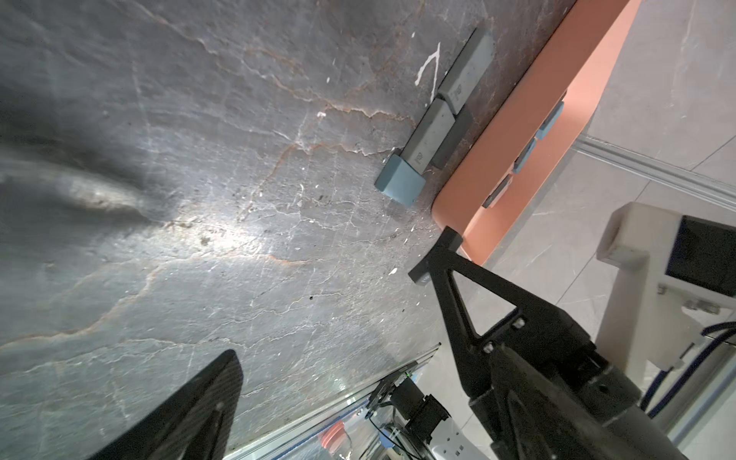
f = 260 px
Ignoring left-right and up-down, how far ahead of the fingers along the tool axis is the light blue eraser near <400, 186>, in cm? Approx. 11.0 centimeters
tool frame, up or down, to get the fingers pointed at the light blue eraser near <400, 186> Up
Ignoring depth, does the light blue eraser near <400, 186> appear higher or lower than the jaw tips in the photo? Higher
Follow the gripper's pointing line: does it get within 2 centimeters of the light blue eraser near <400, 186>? No
